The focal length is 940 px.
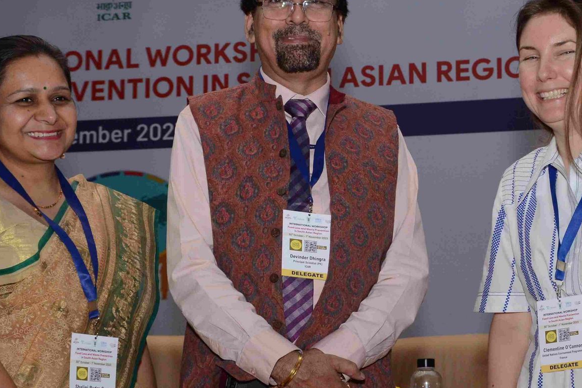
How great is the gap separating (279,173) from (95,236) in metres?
0.48

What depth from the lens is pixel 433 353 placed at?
520 cm

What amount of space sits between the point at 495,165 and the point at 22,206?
3.70m

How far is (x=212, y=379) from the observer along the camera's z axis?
2.04 meters

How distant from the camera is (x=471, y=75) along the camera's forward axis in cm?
553

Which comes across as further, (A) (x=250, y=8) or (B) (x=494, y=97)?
(B) (x=494, y=97)

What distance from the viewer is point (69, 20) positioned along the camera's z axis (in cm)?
611

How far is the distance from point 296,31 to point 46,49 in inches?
24.1

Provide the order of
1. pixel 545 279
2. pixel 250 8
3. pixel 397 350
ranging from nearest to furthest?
pixel 545 279, pixel 250 8, pixel 397 350

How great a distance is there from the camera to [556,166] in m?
2.00

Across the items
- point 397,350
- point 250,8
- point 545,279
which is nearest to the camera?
point 545,279

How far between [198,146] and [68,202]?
353mm

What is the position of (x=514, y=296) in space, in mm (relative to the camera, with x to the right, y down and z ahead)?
(491, 224, 2032)

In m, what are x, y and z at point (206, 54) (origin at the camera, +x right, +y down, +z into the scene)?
(-0.51, -0.86, 5.87)

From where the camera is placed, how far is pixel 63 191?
2.31 meters

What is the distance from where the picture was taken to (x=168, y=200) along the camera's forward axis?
210cm

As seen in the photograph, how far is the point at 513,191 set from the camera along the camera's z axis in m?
2.08

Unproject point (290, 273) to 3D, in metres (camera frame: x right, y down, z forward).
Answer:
(0.00, 0.17, 2.05)

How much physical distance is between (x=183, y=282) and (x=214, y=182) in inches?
9.5

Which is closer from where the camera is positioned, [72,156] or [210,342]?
[210,342]

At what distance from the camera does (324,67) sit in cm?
227

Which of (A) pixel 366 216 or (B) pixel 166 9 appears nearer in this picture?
(A) pixel 366 216

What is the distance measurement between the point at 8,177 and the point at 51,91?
23cm
